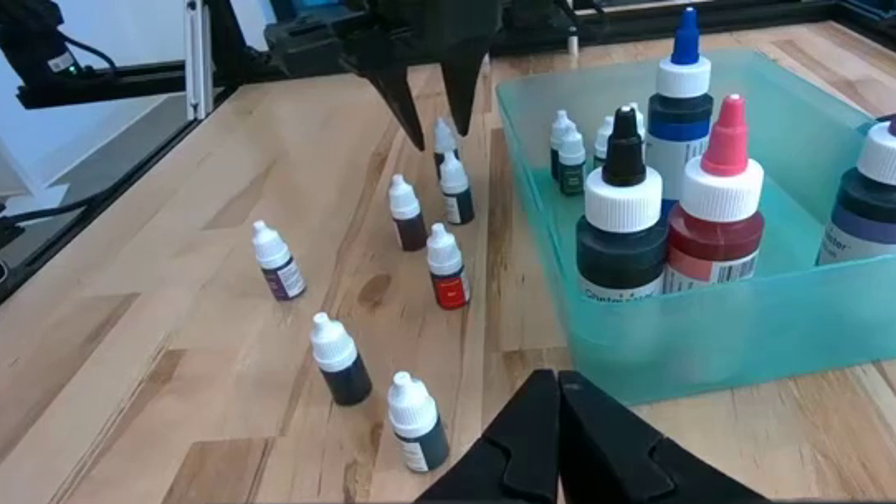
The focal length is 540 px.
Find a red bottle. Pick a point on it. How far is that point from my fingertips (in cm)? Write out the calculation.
Where the fingertips would meet: at (559, 392), depth ≈ 10.9 cm
Red bottle: at (716, 217), depth ≈ 19.3 cm
Ahead = object depth - fingertip depth = 19.3 - 10.9 = 8.4 cm
Right of the fingertips ≈ 6.5 cm
Down from the fingertips ≈ -4.8 cm
Straight-line distance = √(ahead² + right² + down²) = √(8.4² + 6.5² + (-4.8)²) = 11.7 cm
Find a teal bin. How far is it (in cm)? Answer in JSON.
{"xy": [807, 319], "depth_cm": 20.6}
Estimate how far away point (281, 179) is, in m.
0.446
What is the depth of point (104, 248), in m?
0.386
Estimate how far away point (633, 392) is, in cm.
22.5
